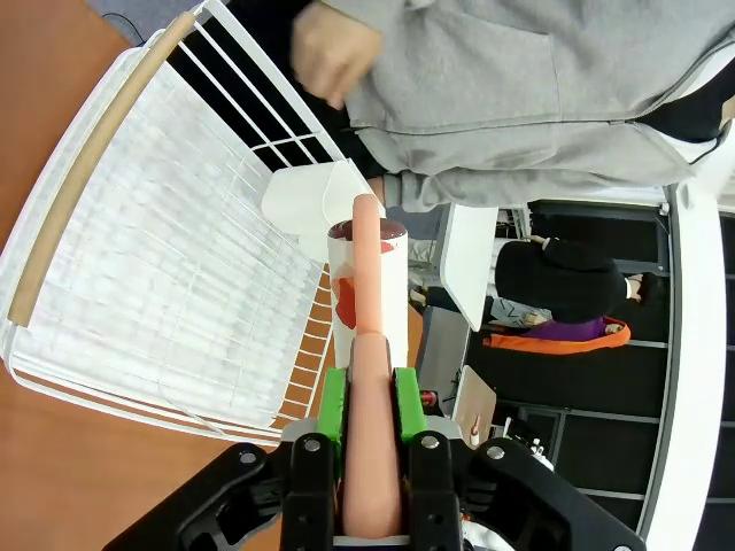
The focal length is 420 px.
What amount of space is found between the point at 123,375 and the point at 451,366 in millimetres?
3615

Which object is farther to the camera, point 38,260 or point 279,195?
point 279,195

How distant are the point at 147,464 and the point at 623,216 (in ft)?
16.429

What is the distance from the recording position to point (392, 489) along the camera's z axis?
10.1cm

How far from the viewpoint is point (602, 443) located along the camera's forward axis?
3.715m

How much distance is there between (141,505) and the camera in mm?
372

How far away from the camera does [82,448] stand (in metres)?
0.315

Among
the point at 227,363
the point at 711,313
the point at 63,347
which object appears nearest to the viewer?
the point at 63,347

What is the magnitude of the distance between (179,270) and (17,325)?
26.0 centimetres

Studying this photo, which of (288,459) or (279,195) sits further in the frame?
(279,195)

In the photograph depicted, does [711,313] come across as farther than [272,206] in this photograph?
Yes

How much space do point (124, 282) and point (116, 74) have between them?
0.205 meters

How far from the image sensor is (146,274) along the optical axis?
1.261 ft

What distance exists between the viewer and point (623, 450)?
358.3cm

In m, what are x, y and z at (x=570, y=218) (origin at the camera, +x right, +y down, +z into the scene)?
(2.392, -0.745, 4.454)

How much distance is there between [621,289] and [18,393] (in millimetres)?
2276

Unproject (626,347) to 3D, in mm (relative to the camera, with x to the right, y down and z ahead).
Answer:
(2802, 702, 3847)

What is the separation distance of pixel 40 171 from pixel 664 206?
201.69 inches

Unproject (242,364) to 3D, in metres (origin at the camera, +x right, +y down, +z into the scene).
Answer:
(-0.159, 0.106, 0.515)

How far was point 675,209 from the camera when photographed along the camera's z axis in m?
3.736

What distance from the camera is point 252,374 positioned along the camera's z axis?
1.751 ft

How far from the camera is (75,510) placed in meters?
0.297

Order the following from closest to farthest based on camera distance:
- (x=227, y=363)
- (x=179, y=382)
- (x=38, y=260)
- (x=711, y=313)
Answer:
(x=38, y=260)
(x=179, y=382)
(x=227, y=363)
(x=711, y=313)
